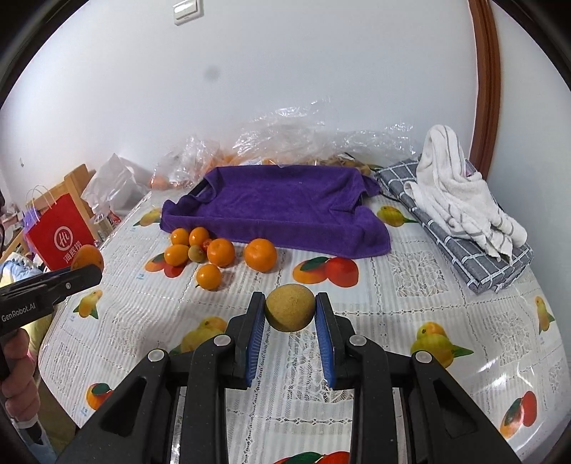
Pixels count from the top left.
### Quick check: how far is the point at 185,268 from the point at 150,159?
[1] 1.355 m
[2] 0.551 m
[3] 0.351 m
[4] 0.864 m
2

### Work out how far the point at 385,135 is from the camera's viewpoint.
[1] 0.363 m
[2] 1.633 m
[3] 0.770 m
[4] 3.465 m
1

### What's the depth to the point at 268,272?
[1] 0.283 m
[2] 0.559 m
1

